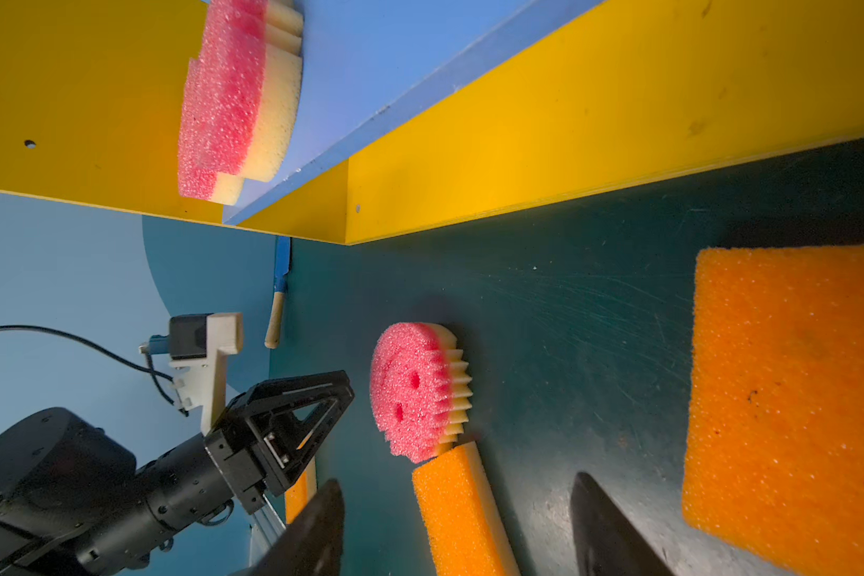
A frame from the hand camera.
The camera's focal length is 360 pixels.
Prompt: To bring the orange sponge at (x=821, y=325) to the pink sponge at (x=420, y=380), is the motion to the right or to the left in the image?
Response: left

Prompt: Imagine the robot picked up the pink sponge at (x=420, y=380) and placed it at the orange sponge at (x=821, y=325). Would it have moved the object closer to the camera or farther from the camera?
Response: closer

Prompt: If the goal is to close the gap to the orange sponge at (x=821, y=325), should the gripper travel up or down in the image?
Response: up

